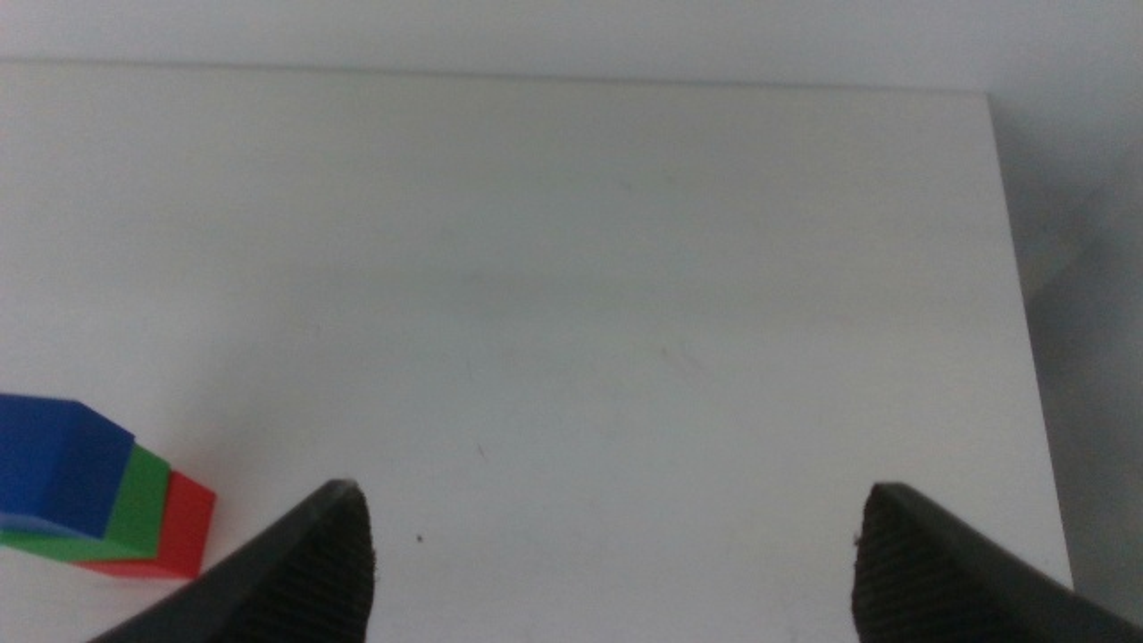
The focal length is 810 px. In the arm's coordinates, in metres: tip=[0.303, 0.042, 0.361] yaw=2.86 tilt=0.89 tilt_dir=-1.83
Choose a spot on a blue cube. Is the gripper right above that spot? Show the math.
Blue cube: pixel (54, 468)
Spot straight below the gripper: below the picture
Gap right in the picture ≈ -0.229 m
Gap up in the picture ≈ 0.088 m
Picture right, in the arm's axes = (cos(yaw), sin(yaw)) = (cos(2.86), sin(2.86)) = (-0.961, 0.278)
Picture up, in the arm's axes = (-sin(yaw), cos(yaw)) = (-0.278, -0.961)
Move = gap right × picture right + gap up × picture up = -0.229 × (-0.961, 0.278) + 0.088 × (-0.278, -0.961) = (0.196, -0.148) m
New position = tip + move = (0.303, 0.042) + (0.196, -0.148) = (0.499, -0.106) m
Distance to move = √(0.196² + (-0.148)²) = 0.246 m
Lined up (within 0.02 m)? 0.246 ≥ 0.02, so no
